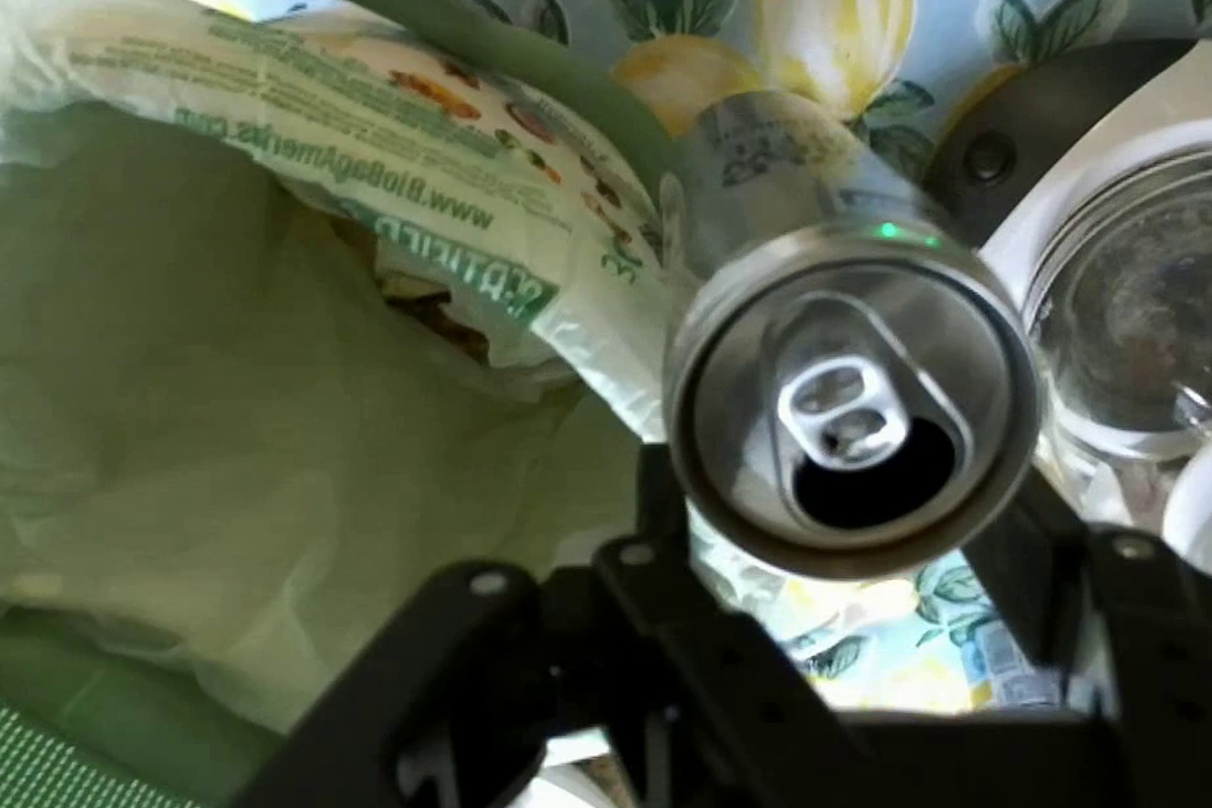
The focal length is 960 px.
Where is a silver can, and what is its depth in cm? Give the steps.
Location: (851, 400)
Endpoints: (672, 337), (1022, 333)
Size in pixels = sqrt((1022 - 672)**2 + (337 - 333)**2) = 350 px
Physical size ~ 5.0 cm
Distance = focal length * physical size / size in pixels = 960 * 5.0 / 350 = 13.7 cm
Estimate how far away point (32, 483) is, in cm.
30.0
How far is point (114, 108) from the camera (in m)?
0.263
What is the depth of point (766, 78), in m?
0.423
